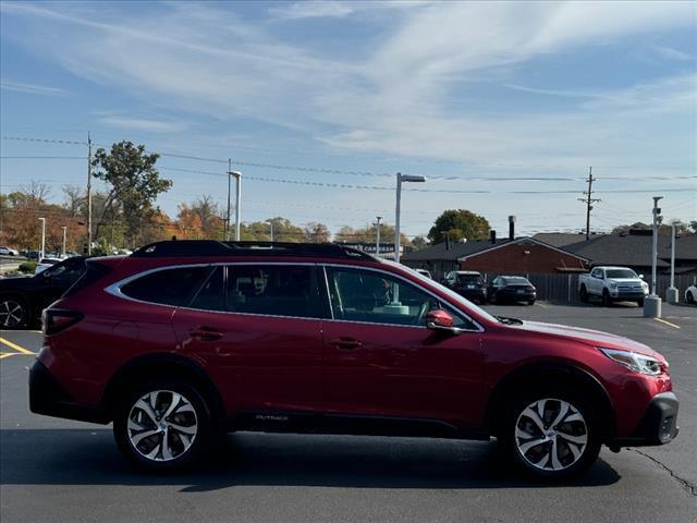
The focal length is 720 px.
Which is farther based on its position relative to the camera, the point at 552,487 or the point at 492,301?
the point at 492,301

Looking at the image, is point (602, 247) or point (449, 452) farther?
point (602, 247)

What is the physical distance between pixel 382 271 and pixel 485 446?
221 centimetres

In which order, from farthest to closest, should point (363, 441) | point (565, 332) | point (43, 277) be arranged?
point (43, 277) > point (363, 441) > point (565, 332)

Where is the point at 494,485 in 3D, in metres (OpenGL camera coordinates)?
(1.13, -1.73, -5.56)

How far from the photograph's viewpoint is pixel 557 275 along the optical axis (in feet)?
144

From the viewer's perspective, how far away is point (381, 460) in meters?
6.31

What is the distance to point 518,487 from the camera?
217 inches

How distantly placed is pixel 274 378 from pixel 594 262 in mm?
53089

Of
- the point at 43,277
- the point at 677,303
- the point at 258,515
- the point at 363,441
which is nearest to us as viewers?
the point at 258,515

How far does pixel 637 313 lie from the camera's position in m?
30.2

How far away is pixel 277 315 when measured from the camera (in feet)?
18.9

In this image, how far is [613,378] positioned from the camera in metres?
5.52

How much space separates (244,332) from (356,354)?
0.90m

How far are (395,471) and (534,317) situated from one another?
2280 cm

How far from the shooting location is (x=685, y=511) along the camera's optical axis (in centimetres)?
502

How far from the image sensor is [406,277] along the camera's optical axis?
5855 mm

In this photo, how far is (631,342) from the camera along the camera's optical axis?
5.99 metres

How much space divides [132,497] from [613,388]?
12.1ft

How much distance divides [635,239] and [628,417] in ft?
181

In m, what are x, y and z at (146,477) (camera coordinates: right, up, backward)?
(-1.59, -1.71, -5.68)

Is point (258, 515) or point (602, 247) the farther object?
point (602, 247)

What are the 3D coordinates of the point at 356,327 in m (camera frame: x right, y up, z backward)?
(0.06, -0.52, -5.63)
